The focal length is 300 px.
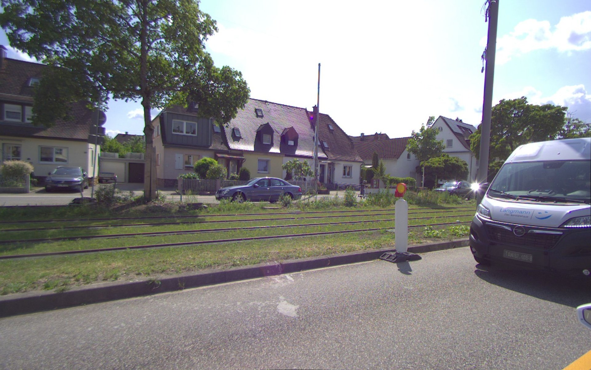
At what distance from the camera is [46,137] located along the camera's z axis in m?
21.8

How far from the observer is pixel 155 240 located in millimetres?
7020

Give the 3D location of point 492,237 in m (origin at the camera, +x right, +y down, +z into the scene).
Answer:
(3.57, 0.89, 5.57)

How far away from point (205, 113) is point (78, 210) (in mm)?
6300

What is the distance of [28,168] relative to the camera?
18043 millimetres

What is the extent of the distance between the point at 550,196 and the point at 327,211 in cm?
941

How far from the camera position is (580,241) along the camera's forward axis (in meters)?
4.65

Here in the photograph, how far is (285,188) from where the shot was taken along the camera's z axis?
54.6 ft

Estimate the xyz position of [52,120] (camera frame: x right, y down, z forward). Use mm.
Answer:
(-9182, -2404, 11361)

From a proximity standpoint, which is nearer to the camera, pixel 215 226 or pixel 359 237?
pixel 359 237

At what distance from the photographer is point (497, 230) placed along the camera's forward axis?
562 centimetres

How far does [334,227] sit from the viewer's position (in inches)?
378

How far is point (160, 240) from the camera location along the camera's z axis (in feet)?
22.9

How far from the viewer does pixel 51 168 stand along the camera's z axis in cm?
2208

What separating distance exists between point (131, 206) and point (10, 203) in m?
4.53

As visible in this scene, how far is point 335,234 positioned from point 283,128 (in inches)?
1050

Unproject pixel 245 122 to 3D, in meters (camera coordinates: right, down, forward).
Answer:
(-5.55, -6.51, 31.89)

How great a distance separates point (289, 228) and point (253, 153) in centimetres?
2185

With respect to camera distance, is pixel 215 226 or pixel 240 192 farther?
pixel 240 192

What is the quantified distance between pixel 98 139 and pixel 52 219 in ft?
13.0

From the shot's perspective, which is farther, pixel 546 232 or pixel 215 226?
pixel 215 226

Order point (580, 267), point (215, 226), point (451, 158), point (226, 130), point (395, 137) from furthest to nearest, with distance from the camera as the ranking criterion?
point (395, 137), point (451, 158), point (226, 130), point (215, 226), point (580, 267)

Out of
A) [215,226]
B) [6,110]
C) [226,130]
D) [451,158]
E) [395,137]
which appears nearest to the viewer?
[215,226]
